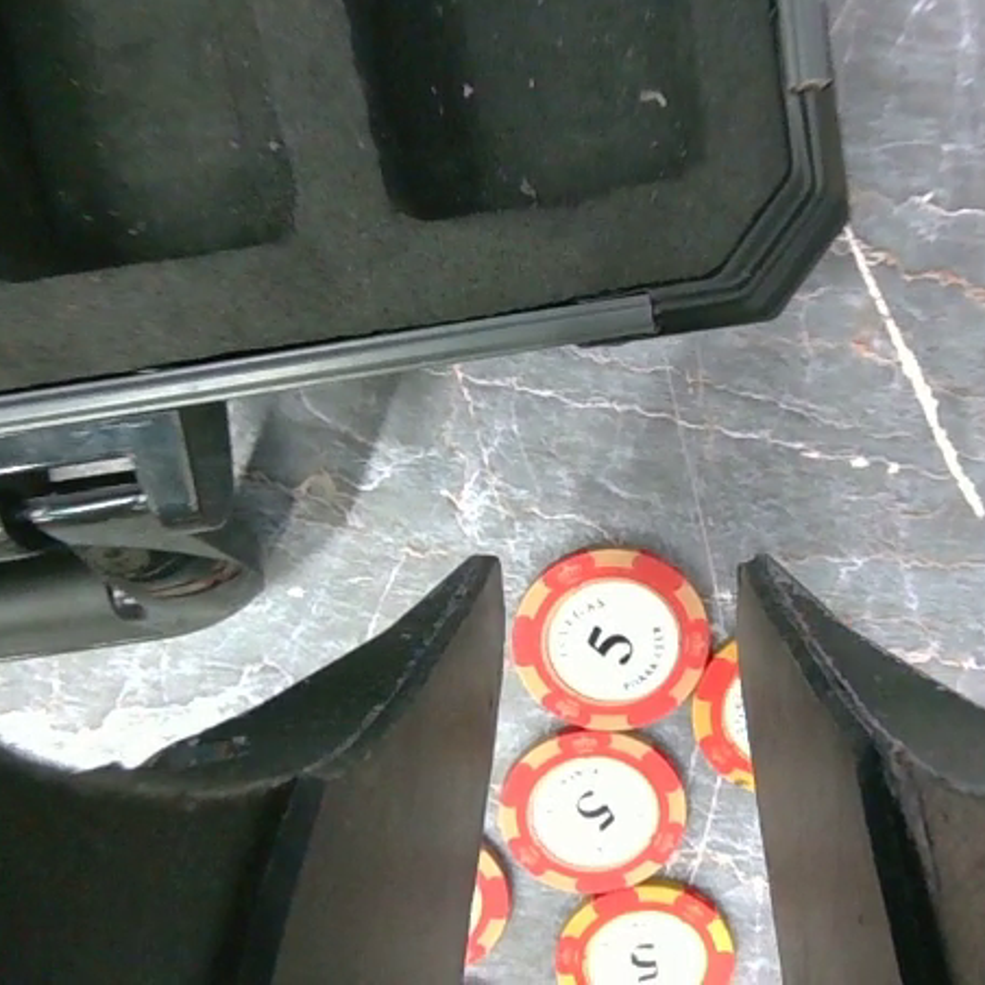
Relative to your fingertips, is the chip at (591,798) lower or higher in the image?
In the image, the chip at (591,798) appears lower than the fingertips.

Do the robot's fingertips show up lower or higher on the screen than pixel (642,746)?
In the picture, the robot's fingertips appear higher than pixel (642,746).

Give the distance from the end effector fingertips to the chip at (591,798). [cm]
The gap is 7.5 cm.

